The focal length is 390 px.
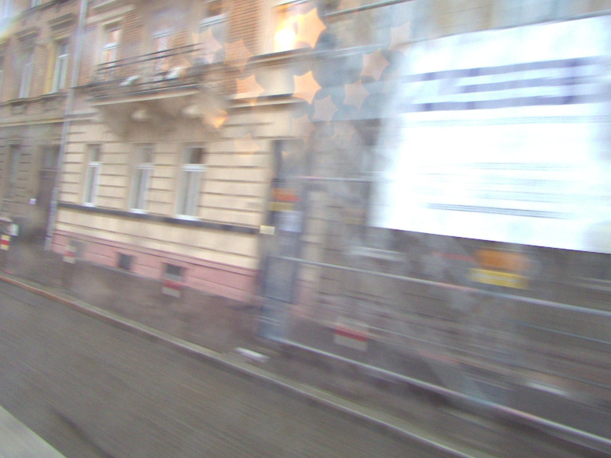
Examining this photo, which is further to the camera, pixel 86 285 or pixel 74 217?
pixel 74 217

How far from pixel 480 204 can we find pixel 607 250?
1.08 m

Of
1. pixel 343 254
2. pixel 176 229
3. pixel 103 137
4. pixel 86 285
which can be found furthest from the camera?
pixel 103 137

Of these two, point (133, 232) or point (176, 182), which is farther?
point (133, 232)

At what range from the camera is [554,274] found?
17.4 feet

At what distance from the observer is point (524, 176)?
3525 millimetres

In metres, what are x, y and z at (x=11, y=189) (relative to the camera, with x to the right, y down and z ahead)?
(-11.25, -1.46, 15.85)

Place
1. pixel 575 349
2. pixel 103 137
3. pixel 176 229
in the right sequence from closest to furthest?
pixel 575 349 → pixel 176 229 → pixel 103 137

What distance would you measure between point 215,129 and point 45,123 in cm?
851

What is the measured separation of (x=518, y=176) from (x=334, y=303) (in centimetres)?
426

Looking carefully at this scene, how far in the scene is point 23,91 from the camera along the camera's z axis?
1603 cm

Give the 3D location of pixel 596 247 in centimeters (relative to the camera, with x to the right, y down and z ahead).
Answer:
(249, 15, 321)

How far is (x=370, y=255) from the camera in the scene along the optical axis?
718 cm

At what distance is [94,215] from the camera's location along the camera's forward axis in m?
12.0

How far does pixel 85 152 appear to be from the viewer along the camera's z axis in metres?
12.7

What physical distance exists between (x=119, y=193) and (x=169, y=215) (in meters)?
2.26

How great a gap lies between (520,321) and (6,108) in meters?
19.1

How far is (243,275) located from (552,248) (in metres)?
6.20

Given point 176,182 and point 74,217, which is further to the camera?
point 74,217

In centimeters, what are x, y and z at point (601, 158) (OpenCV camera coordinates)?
(253, -58, 323)

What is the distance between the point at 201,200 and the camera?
9.41 m

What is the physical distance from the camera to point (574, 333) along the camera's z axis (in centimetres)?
506

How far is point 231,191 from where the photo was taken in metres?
8.99
